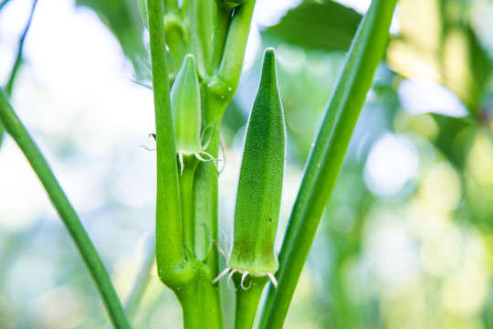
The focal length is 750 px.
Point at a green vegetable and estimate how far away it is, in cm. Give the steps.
Location: (260, 182)
Edges: (244, 288), (271, 48)
Span in pixels = sqrt((271 - 244)^2 + (288 - 48)^2) = 242 px
Real span ≈ 9.5 cm
Distance = focal length * real span / span in pixels = 750 * 9.5 / 242 = 29.4 cm
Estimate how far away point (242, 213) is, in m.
0.29
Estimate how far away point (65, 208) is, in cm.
29.2
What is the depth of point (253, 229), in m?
0.29
